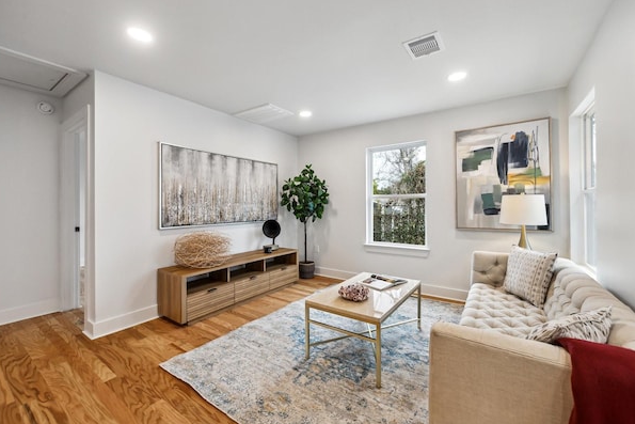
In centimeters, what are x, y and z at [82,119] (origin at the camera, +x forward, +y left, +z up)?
(269, 232, 92)

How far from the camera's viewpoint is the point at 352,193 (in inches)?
173

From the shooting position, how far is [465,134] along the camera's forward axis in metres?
3.42

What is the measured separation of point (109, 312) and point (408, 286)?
2810 mm

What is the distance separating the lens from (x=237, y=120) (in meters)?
3.85

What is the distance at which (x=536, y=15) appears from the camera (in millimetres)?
1838

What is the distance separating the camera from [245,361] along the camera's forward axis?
2144 mm

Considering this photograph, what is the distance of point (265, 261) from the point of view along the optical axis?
12.7 ft

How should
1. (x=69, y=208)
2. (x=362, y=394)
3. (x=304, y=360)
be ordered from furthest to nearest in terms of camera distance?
(x=69, y=208) > (x=304, y=360) > (x=362, y=394)

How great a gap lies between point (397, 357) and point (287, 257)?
2.45 meters

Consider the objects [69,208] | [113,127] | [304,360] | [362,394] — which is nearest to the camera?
[362,394]

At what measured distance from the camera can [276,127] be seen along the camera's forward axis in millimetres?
4360

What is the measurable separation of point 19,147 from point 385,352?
13.6 feet

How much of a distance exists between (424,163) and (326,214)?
1.71 meters

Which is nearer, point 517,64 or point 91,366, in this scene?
point 91,366

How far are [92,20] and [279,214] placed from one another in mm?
3195

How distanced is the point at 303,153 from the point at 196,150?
2001 mm

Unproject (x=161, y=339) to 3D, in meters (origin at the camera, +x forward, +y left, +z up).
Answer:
(2.50, 1.42, -1.15)

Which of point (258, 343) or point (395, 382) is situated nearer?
point (395, 382)

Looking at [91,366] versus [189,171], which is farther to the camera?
[189,171]

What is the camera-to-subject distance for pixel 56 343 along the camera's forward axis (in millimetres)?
2397

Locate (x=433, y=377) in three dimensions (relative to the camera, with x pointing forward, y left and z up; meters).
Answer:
(1.17, -0.48, -0.69)

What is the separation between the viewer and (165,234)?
10.0ft
